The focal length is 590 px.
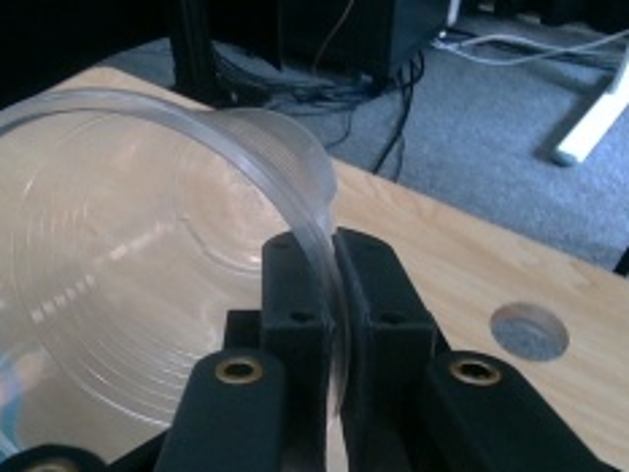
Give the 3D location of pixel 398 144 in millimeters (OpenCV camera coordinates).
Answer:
(219, -244, 1603)

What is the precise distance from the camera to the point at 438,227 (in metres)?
0.476

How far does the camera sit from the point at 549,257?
1.489ft

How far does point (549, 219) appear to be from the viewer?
54.23 inches

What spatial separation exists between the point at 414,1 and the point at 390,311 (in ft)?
5.642

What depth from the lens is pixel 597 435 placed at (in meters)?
0.350

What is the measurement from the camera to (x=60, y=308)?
0.167m

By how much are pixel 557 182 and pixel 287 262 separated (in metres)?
1.510

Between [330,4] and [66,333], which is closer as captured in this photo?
[66,333]

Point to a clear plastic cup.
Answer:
[125, 295]

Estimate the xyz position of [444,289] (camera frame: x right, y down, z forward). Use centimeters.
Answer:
(9.2, 3.9, 42.9)

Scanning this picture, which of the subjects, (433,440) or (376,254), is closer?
(433,440)

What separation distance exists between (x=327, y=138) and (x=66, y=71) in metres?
0.723

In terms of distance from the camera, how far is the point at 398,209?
494 mm

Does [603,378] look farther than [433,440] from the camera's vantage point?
Yes

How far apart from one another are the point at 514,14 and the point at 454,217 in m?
1.858

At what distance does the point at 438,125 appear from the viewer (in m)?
1.663

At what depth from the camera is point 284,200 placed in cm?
9.5
